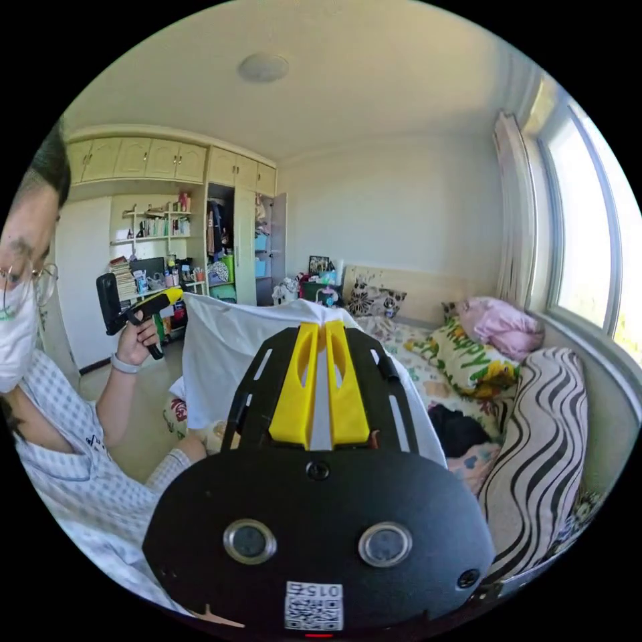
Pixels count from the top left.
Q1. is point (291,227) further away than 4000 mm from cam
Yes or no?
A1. no

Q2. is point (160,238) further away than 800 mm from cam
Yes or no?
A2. yes

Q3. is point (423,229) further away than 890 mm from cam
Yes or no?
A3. yes

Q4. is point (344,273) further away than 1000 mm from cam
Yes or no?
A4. yes

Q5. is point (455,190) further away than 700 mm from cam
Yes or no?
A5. yes

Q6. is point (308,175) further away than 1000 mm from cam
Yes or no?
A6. yes

